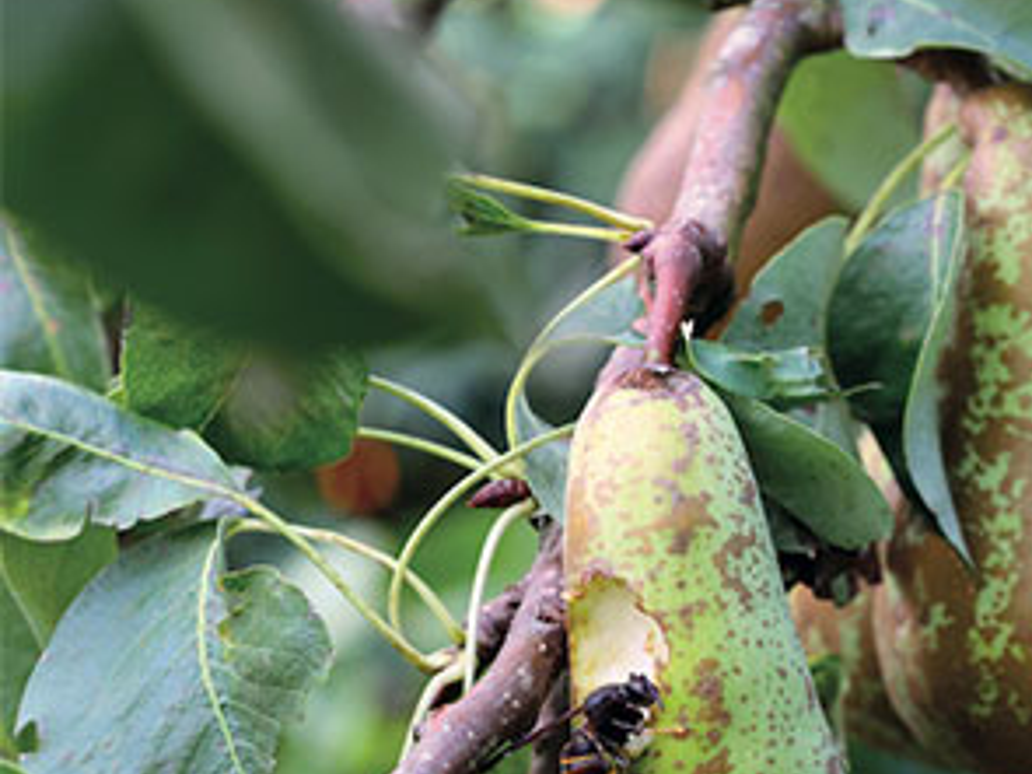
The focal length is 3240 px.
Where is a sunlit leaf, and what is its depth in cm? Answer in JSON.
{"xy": [904, 341], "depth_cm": 53.8}
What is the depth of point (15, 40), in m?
0.30
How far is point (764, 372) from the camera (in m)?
0.50
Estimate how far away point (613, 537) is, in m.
0.47
